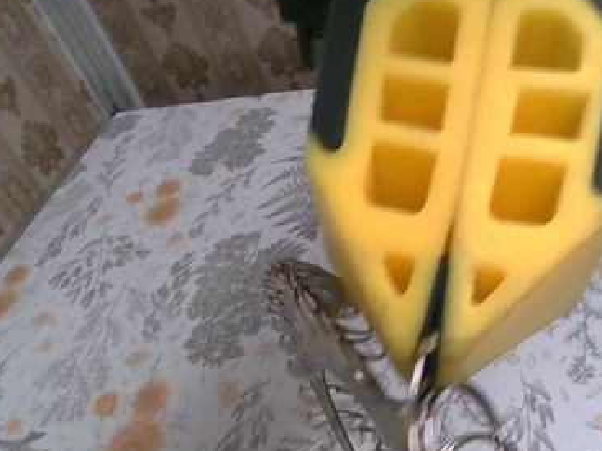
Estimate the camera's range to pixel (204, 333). 21.1 in
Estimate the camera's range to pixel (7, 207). 31.0 in
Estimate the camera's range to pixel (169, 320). 22.1 in
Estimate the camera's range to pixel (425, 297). 3.7 in
